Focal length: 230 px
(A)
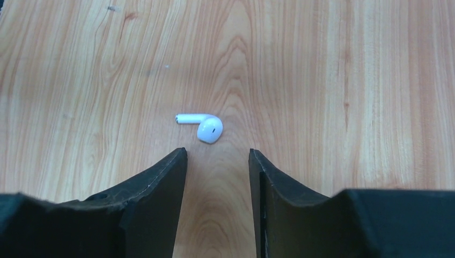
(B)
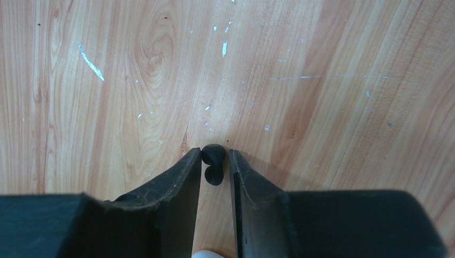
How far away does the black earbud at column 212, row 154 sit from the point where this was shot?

about 14.8 cm

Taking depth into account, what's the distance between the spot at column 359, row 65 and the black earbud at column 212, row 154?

about 9.7 cm

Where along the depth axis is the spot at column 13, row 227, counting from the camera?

about 3.2 cm

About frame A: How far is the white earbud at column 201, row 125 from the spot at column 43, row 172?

about 10.6 cm

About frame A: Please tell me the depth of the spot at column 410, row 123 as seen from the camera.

about 16.6 cm

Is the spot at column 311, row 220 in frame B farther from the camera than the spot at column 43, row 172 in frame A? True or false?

false

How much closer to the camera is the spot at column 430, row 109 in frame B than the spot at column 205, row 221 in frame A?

3.5 cm

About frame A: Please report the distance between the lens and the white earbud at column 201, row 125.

about 15.2 cm

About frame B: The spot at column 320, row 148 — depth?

about 13.3 cm

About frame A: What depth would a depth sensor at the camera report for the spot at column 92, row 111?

about 15.4 cm

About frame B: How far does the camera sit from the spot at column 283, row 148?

about 14.0 cm

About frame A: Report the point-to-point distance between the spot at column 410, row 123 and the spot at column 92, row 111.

about 22.5 cm

